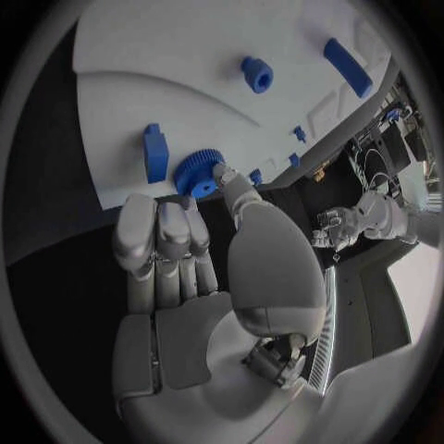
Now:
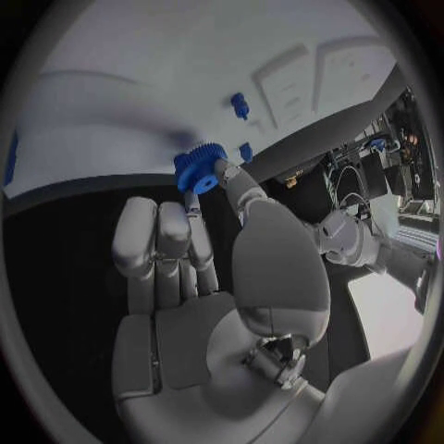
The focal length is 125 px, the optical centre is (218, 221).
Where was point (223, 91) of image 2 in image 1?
[291, 126]
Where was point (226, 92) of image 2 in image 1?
[292, 127]
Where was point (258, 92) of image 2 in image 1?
[307, 122]
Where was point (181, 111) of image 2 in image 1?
[268, 141]
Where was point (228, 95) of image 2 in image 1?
[293, 128]
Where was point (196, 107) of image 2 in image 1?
[275, 138]
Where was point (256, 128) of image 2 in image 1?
[302, 142]
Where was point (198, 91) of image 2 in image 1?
[280, 129]
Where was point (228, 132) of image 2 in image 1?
[285, 149]
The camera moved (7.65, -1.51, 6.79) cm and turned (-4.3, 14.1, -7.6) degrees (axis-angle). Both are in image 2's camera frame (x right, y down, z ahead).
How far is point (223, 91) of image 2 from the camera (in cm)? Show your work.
In image 1: (291, 126)
Lens distortion: too large to triangulate
Depth by eye ~ 8.5 cm
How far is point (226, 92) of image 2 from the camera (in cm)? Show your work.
In image 1: (292, 127)
Lens distortion: too large to triangulate
Depth by eye ~ 8.8 cm
